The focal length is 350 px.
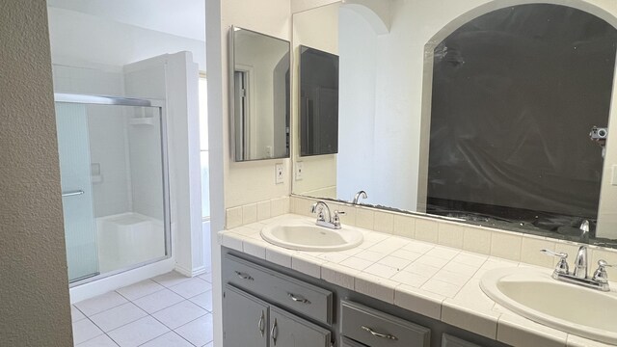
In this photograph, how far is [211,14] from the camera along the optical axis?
5.79 feet

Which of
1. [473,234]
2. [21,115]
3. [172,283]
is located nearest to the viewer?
[21,115]

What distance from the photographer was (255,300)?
164cm

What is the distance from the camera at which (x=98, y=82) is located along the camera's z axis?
11.8 feet

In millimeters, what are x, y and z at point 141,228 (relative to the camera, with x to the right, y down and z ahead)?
(-1697, 562, 3594)

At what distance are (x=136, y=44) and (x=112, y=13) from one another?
1.70 ft

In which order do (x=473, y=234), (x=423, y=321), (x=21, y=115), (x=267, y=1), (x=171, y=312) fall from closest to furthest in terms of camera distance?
(x=21, y=115)
(x=423, y=321)
(x=473, y=234)
(x=267, y=1)
(x=171, y=312)

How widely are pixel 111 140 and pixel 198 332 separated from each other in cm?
237

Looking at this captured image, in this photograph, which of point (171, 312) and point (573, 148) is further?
point (171, 312)

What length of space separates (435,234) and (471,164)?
0.36 meters

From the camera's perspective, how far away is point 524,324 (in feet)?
3.22

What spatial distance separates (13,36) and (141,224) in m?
3.42

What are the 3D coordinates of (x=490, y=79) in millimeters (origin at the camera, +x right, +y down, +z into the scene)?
(783, -405, 1526)

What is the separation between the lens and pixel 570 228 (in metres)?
1.37

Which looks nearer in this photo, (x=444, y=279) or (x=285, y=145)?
(x=444, y=279)

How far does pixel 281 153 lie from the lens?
2.09m

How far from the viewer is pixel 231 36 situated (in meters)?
1.78

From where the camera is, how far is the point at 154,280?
332 cm

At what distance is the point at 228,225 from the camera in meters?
1.86

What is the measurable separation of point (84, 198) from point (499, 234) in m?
3.62

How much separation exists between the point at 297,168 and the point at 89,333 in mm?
1833

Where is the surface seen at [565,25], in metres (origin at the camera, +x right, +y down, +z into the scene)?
(0.98, -0.56, 1.35)

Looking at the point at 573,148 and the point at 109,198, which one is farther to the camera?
the point at 109,198
